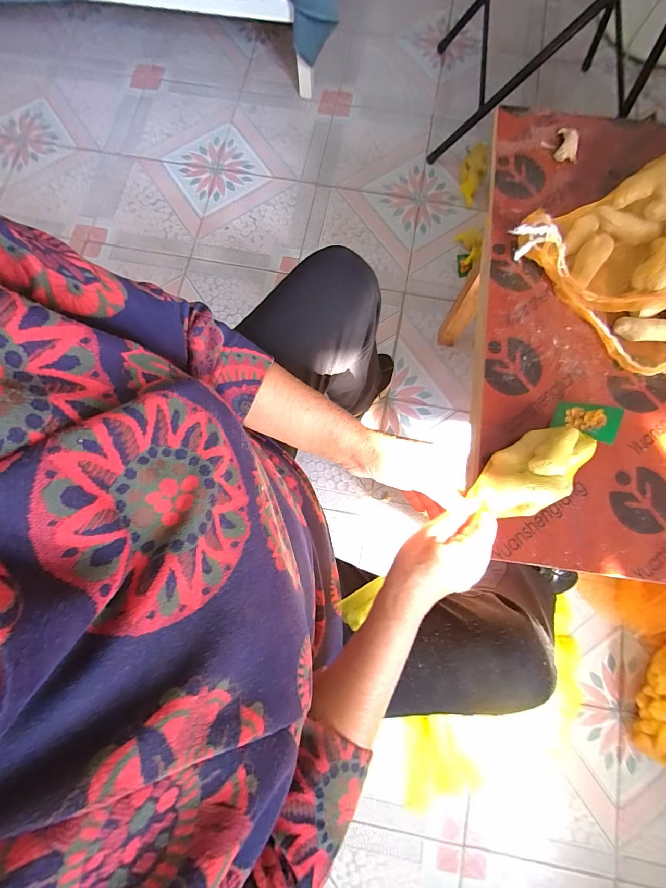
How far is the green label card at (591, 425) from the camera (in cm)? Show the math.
Edges: (556, 407), (619, 427)
Real size ≈ 7.3 cm
Size in the image = √((619 − 556)² + (427 − 407)²) = 66 px
Focal length ≈ 350 px
Distance from the camera = focal length × real size / size in the image = 350 × 7.3 / 66 = 38.7 cm
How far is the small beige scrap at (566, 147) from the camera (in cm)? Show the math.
Edges: (569, 128), (563, 162)
Real size ≈ 4.7 cm
Size in the image = √((569 − 563)² + (162 − 128)²) = 35 px
Distance from the camera = focal length × real size / size in the image = 350 × 4.7 / 35 = 47.0 cm
